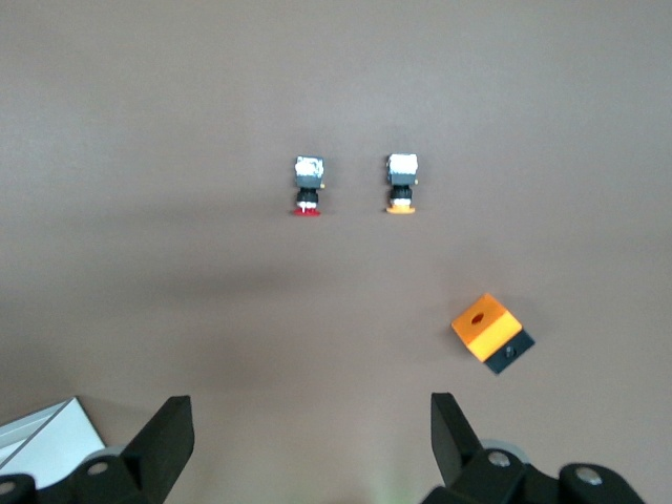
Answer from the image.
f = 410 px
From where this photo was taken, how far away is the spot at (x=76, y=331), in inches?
It's roughly 23.8 inches from the lens.
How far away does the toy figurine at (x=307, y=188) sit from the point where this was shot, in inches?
About 21.4 inches.
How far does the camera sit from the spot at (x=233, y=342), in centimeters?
61.4 centimeters.
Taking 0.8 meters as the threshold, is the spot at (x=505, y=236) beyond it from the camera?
no
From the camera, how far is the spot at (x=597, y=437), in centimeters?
It's 67.2 centimeters away.
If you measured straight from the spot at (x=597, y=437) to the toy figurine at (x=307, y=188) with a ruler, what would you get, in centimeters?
Looks like 63.0 centimeters.
